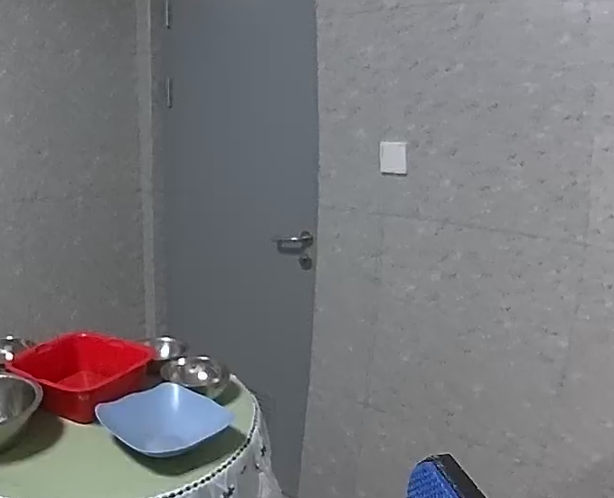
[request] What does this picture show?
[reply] It shows the corner of a grey-walled room with a closed door and a table of colourful and metal bowls.
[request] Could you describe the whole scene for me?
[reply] A table with a green top and a pale, patterned edging holds a red square basin, a light blue bowl and several shiny metal bowls. Behind it are a closed grey door with a metal handle and grey mottled walls, with a white switch plate to the right of the door. Part of something blue and black pokes up at the bottom of the picture.
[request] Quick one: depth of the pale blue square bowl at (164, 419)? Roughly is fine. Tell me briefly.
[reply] Roughly 0.9 m.
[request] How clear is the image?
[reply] It's a little soft and grainy, but the main objects are easy to make out.
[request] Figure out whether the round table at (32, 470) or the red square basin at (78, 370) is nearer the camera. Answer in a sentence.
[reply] The round table is nearer.
